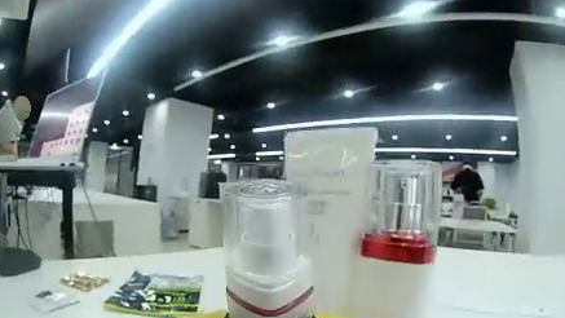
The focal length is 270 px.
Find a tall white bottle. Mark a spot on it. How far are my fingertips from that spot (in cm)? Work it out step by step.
Where the fingertips would meet: at (294, 307), depth ≈ 12.8 cm
Tall white bottle: at (268, 270), depth ≈ 9.3 cm
Forward = object depth − fingertip depth = 9.3 − 12.8 = -3.5 cm
Right of the fingertips ≈ -1.3 cm
Down from the fingertips ≈ -2.9 cm
Straight-line distance = √(forward² + right² + down²) = √((-3.5)² + (-1.3)² + (-2.9)²) = 4.7 cm
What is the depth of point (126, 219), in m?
1.764
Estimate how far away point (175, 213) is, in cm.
419.3
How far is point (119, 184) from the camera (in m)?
4.908
